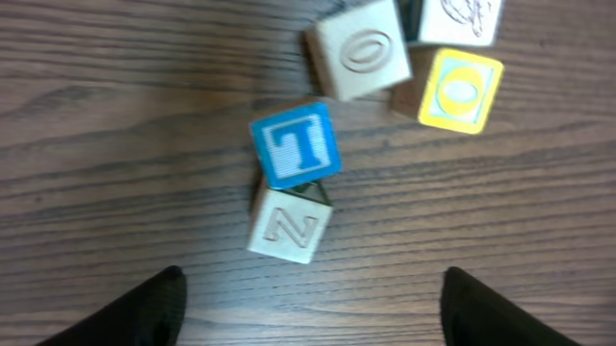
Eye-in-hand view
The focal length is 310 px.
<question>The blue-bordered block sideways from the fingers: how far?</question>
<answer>Left 0.5 cm.</answer>
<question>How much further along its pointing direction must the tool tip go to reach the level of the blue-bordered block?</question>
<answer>4.4 cm.</answer>
